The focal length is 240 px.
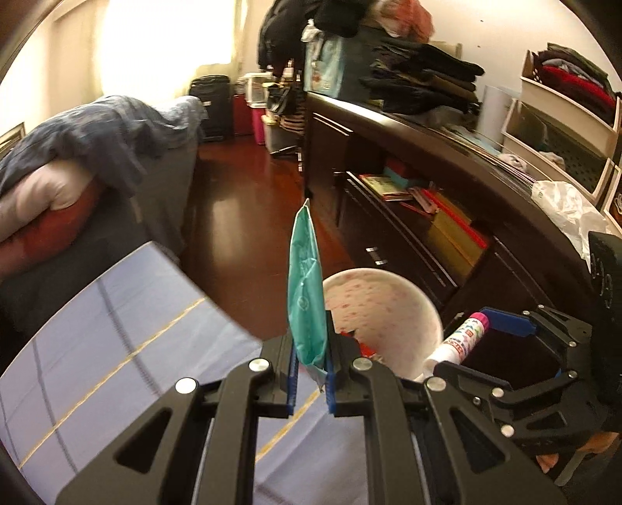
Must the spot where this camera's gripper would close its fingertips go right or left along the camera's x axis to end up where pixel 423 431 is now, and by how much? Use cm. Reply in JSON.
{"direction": "right", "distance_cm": 3.5}

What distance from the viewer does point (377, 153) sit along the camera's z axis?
832 millimetres

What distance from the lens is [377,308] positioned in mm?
461

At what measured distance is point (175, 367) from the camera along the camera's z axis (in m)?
0.18

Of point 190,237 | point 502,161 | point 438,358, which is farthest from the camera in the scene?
point 190,237

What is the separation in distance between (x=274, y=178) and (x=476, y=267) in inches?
57.11

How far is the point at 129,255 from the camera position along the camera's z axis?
28.3 centimetres

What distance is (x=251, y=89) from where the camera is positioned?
67.27 inches

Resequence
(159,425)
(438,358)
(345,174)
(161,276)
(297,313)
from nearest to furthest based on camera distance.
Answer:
(159,425) < (297,313) < (438,358) < (161,276) < (345,174)

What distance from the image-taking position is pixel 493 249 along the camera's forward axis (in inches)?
14.41

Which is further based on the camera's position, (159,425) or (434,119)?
(434,119)

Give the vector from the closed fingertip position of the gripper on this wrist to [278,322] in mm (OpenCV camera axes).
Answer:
(-116, 189, 679)

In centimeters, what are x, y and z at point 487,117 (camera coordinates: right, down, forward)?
(49.2, -39.7, 44.4)

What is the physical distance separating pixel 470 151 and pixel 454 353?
503 millimetres

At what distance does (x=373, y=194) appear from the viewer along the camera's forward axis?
759 millimetres

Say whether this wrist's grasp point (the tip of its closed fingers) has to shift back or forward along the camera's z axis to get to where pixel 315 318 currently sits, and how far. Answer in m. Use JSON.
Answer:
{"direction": "back", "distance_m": 0.043}

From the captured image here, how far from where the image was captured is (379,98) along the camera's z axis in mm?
584

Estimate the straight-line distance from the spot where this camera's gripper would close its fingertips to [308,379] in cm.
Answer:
9.6

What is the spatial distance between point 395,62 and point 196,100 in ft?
4.89

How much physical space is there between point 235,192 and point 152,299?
131.1cm

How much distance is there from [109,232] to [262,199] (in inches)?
44.17

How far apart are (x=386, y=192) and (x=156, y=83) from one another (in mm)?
2741

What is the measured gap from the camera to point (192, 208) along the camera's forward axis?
126.6 centimetres

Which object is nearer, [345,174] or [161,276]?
[161,276]

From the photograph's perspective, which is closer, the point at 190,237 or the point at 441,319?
the point at 441,319

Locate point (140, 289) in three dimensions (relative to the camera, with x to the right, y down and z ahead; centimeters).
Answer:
(-21.6, 3.9, 24.3)

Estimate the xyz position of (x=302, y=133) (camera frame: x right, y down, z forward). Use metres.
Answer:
(-0.067, -0.879, 1.512)
